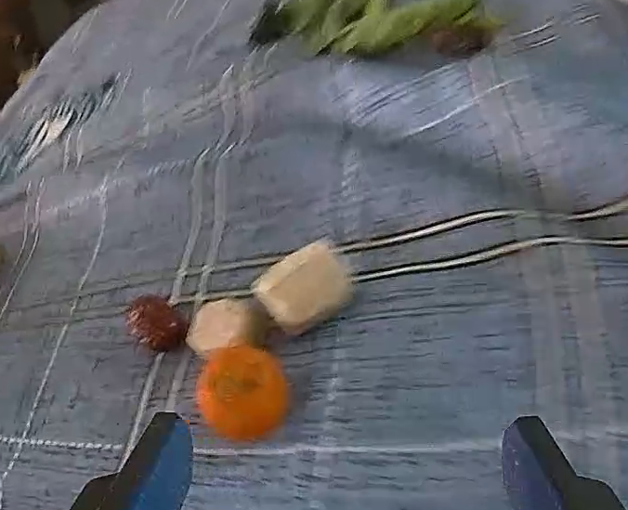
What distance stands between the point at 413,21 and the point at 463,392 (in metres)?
0.231

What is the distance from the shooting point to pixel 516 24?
0.295 meters

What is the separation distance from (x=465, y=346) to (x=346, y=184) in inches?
3.82

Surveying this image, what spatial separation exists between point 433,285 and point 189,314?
10.7 cm

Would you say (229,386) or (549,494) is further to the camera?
(229,386)

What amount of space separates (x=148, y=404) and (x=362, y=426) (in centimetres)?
9.3

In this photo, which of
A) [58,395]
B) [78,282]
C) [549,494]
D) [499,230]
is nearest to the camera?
[549,494]

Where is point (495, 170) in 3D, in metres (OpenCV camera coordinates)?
(0.074, -0.035, 0.226)

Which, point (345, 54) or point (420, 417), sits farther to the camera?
point (345, 54)

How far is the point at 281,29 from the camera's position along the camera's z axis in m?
0.396

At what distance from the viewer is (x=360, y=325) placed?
0.205 meters

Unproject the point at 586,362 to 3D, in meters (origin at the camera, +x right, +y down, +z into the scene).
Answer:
(0.084, 0.033, 0.160)

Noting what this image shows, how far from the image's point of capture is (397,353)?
191 mm

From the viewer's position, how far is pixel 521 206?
207 mm

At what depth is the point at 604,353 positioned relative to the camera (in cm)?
15.9

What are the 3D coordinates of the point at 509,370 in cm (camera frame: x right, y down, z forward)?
(6.1, 3.6, 17.0)

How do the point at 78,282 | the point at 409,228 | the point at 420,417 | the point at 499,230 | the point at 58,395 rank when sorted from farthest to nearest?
the point at 78,282
the point at 58,395
the point at 409,228
the point at 499,230
the point at 420,417

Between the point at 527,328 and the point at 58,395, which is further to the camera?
the point at 58,395

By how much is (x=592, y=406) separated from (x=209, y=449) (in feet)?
0.425

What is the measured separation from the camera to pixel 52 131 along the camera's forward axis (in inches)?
18.71

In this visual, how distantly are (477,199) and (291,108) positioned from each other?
135 millimetres

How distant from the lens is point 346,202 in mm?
243

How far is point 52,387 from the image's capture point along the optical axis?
0.250m
